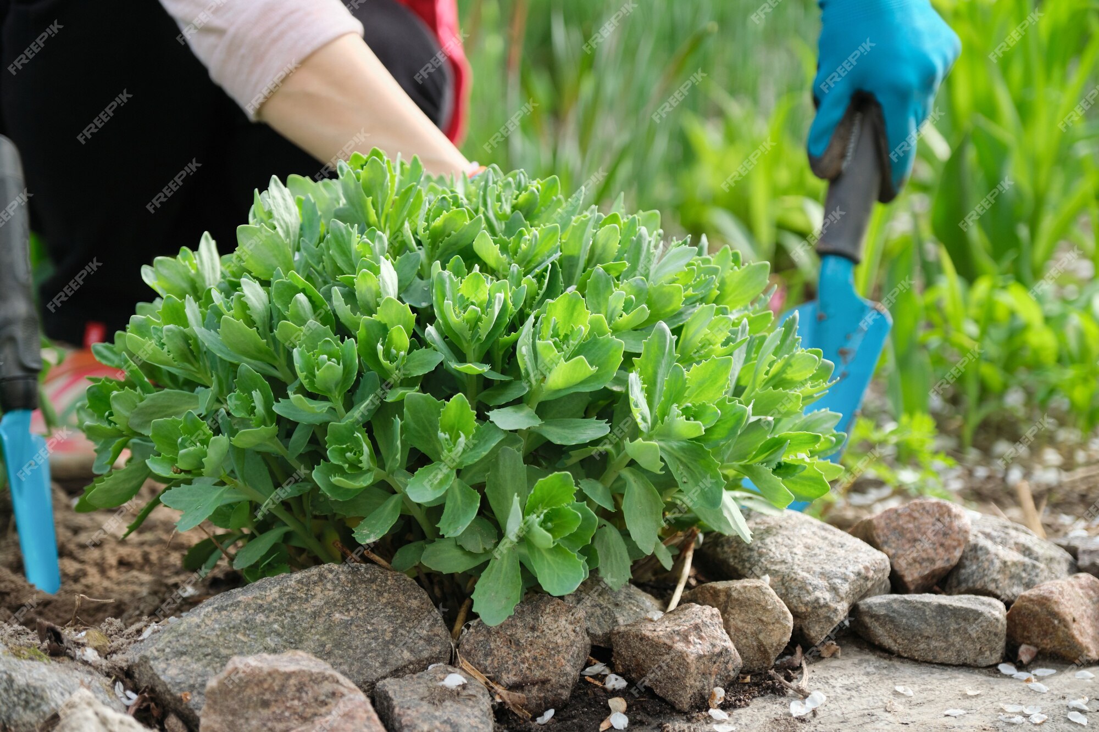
the black trowel handle near (x=854, y=189) camera distance: 96.4cm.
the thick green leaf near (x=642, y=510) z distance from camera: 69.3cm.
the gray stone near (x=297, y=619) depth (from camera): 69.5cm.
